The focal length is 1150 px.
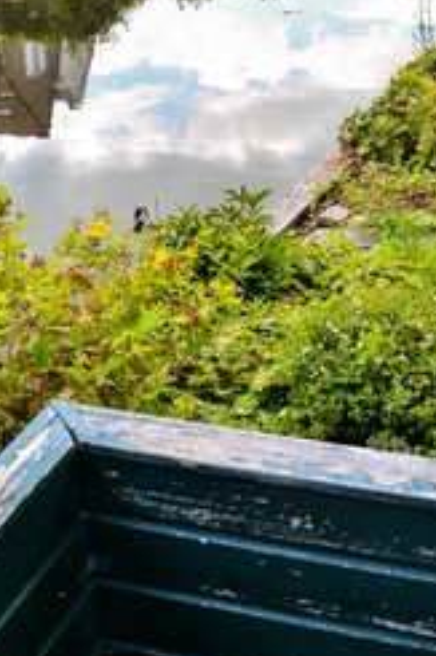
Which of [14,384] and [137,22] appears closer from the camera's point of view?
[14,384]

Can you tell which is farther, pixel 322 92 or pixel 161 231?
pixel 322 92

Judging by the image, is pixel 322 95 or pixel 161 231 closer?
pixel 161 231

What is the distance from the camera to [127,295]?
355 cm

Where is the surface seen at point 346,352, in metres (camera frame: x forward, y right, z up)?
(4.08, 0.46, -0.08)

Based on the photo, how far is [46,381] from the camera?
314 cm

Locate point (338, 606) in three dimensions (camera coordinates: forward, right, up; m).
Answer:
(1.90, 0.20, -0.45)

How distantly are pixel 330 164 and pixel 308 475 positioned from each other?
5.53m

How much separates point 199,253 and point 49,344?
2.24 m

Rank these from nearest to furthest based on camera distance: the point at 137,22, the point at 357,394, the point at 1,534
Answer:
the point at 1,534
the point at 357,394
the point at 137,22

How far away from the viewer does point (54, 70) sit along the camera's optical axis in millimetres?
11697

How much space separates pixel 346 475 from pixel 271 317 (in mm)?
2958

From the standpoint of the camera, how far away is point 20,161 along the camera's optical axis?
8981 mm

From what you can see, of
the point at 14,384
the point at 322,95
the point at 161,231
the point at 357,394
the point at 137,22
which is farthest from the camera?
the point at 137,22

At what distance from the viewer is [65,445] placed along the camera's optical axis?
1948 mm

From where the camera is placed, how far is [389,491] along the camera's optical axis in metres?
1.76

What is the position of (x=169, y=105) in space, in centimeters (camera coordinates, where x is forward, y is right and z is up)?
(1030, -44, 202)

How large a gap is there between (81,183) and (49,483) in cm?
678

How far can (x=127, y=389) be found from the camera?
3.29m

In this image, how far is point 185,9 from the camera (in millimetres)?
14060

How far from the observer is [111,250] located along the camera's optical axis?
3930 mm

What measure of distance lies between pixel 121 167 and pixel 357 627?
7143 mm

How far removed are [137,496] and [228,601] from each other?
235 millimetres
